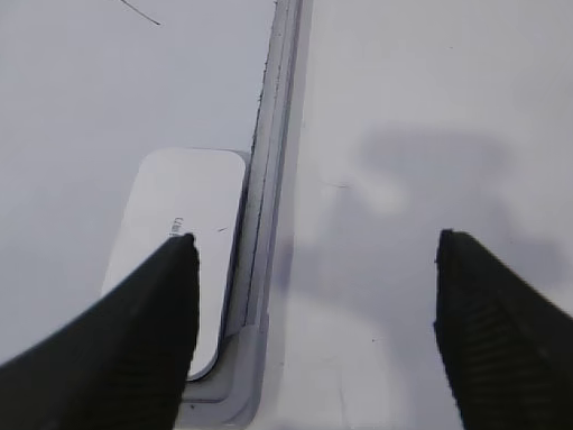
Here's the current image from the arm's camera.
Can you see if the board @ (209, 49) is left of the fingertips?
Yes

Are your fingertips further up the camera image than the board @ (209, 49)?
No.

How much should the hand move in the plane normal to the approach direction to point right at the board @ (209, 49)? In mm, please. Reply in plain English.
To center the board @ (209, 49) on the tool axis, the gripper moves 77 mm to the left and 32 mm down.

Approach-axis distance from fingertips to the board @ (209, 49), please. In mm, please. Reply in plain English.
Along the tool axis, the board @ (209, 49) sits beyond the tool tip by 326 mm.

